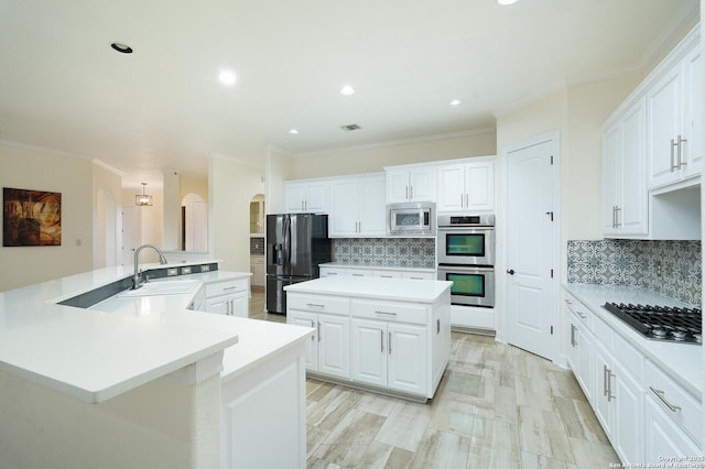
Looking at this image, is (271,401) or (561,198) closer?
(271,401)

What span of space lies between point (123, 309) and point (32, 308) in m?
0.71

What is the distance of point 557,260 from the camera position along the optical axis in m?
3.13

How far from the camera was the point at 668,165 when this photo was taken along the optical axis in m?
1.77

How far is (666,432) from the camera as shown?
121 cm

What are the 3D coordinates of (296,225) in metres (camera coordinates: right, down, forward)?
(-0.88, -0.15, 5.03)

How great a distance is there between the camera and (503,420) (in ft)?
7.23

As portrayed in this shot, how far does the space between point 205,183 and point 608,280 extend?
8.65 m

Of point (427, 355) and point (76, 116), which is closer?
point (427, 355)

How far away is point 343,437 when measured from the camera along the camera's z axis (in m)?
2.03

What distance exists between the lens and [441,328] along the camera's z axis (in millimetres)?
2643

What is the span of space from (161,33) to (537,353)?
4.37m

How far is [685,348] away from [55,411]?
245 cm

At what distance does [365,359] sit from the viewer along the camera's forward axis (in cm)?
252

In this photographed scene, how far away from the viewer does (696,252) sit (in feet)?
6.48

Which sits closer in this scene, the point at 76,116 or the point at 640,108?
the point at 640,108

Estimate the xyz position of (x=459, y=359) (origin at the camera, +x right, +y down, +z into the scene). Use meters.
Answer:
(1.10, 1.28, 3.27)

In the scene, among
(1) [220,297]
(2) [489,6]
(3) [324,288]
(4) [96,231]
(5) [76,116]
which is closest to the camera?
(2) [489,6]

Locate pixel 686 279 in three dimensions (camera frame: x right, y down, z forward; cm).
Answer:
(220, 29, 210)

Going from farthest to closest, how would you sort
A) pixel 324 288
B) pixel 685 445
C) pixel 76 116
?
pixel 76 116 → pixel 324 288 → pixel 685 445

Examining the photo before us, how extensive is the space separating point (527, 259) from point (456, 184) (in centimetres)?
130

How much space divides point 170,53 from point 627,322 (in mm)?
3551

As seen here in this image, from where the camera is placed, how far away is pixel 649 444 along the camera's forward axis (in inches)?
53.1
